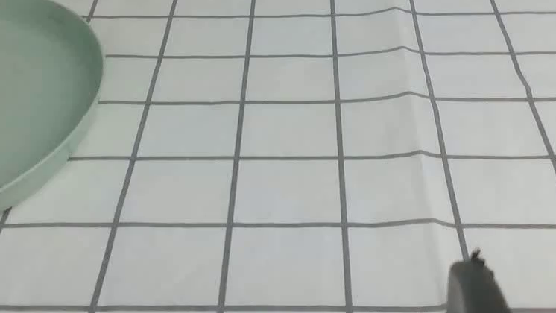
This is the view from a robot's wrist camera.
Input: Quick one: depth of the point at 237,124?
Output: 0.330 meters
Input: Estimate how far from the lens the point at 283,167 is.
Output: 0.306 meters
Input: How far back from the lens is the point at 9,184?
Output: 0.284 meters
